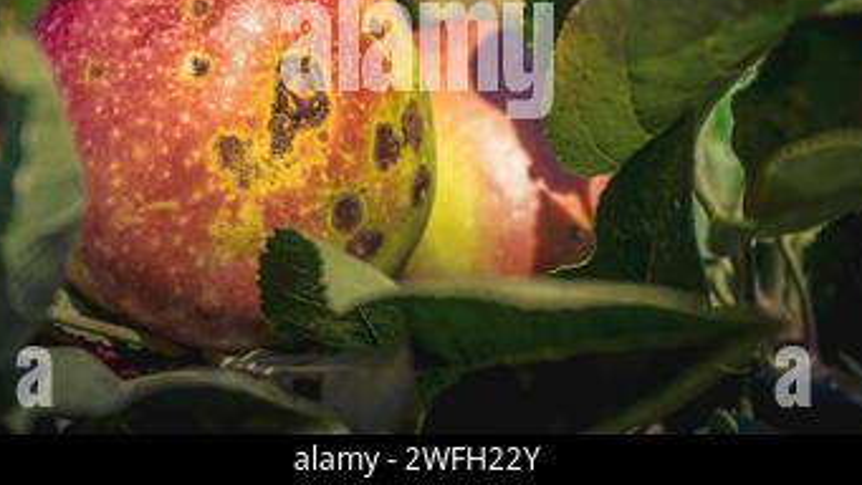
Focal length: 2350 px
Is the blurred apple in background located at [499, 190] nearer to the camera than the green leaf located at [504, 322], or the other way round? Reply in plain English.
Between the green leaf located at [504, 322] and the blurred apple in background located at [499, 190], the one more in the foreground is the green leaf.
